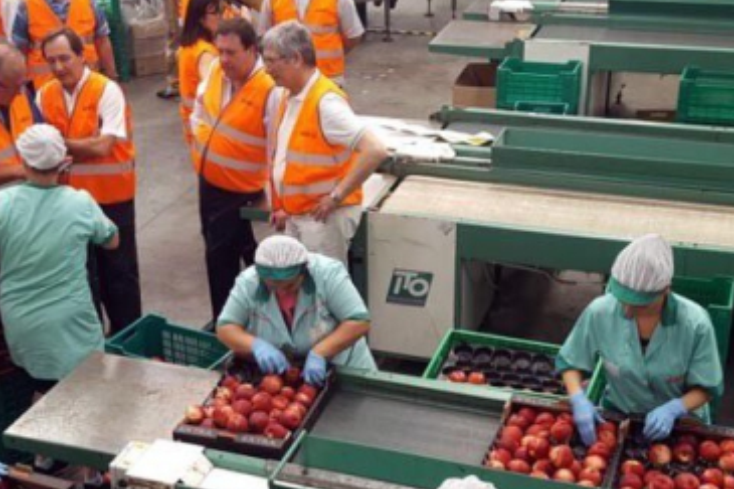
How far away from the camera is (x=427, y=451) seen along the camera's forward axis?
359 cm

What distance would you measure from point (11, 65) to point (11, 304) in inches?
48.6

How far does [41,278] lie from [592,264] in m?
2.51

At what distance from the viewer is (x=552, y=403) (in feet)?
12.0

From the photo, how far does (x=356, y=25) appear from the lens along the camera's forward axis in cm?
752

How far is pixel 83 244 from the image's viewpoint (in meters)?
4.65

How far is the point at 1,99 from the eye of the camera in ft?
17.4

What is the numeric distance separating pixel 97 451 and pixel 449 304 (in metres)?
2.19

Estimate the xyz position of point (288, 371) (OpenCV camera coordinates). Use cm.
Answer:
(-29, 47, 398)

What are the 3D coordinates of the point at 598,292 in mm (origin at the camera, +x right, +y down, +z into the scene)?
(1514, 315, 6953)

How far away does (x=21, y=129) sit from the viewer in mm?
5388

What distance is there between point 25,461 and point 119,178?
4.79 ft

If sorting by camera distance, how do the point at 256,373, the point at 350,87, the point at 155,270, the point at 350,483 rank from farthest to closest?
the point at 350,87 → the point at 155,270 → the point at 256,373 → the point at 350,483

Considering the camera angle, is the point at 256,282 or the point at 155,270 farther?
the point at 155,270

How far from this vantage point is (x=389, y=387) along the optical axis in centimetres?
392

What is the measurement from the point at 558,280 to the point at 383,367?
5.02 ft

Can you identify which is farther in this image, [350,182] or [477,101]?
[477,101]

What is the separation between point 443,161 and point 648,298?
8.76 feet

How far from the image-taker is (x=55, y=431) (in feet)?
13.1

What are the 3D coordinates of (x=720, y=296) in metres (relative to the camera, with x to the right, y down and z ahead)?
(1.67, 0.24, 4.97)

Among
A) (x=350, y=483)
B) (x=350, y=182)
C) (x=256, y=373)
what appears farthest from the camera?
(x=350, y=182)

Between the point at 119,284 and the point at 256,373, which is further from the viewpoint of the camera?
the point at 119,284

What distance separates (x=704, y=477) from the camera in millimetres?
3262
